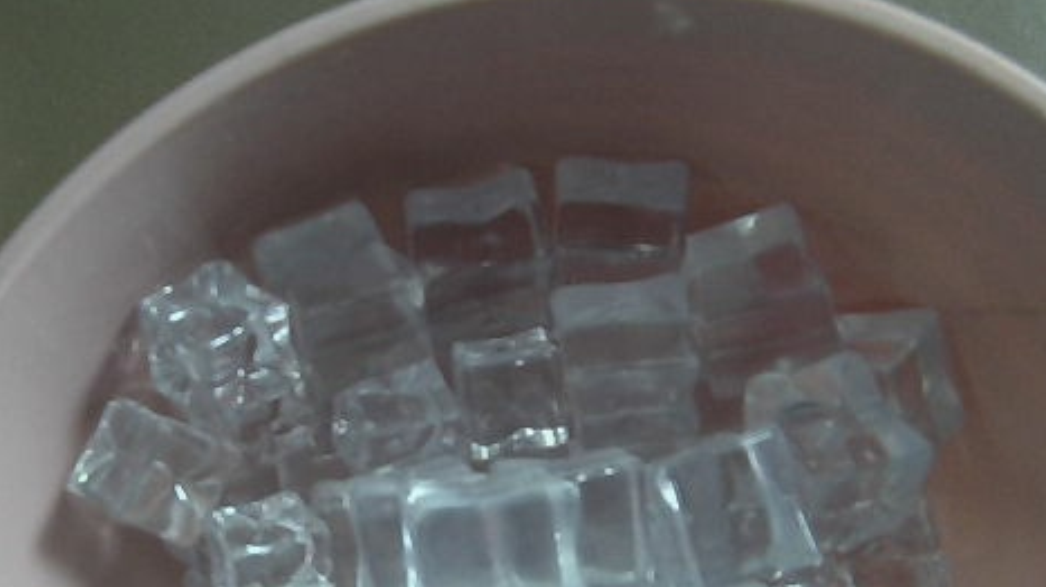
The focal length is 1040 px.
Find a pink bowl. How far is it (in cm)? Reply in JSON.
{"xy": [955, 189], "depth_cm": 15.0}
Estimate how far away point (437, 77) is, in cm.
14.3
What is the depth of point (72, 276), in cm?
13.8
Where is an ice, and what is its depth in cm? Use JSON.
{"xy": [148, 469], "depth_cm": 17.3}
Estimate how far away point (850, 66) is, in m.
0.136
